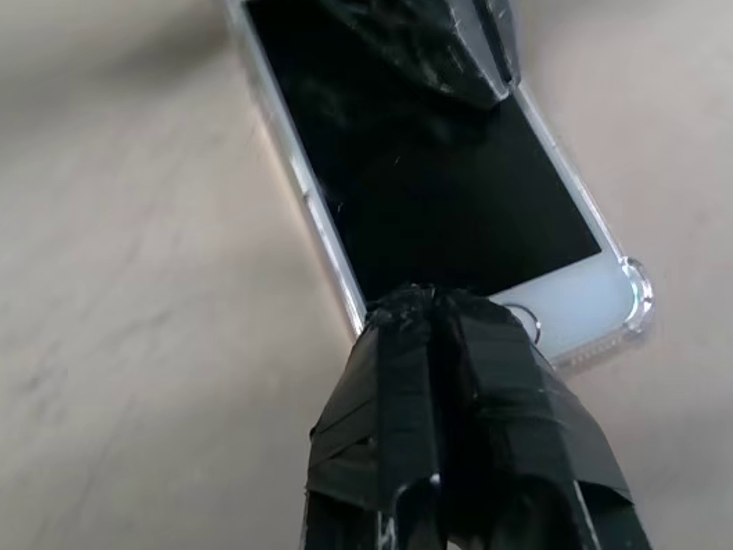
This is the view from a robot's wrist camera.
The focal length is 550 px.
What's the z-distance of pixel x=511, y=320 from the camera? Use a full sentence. The camera's distance to pixel x=511, y=320 comes out to 3.3 in.
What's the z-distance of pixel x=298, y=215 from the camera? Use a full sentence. The camera's distance to pixel x=298, y=215 comes out to 4.5 in.
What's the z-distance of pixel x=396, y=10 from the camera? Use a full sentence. The camera's distance to pixel x=396, y=10 comes out to 4.2 in.
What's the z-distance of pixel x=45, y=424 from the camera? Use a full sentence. The camera's distance to pixel x=45, y=424 comes out to 4.0 in.
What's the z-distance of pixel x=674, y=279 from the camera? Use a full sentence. The camera's distance to pixel x=674, y=279 comes out to 4.3 in.
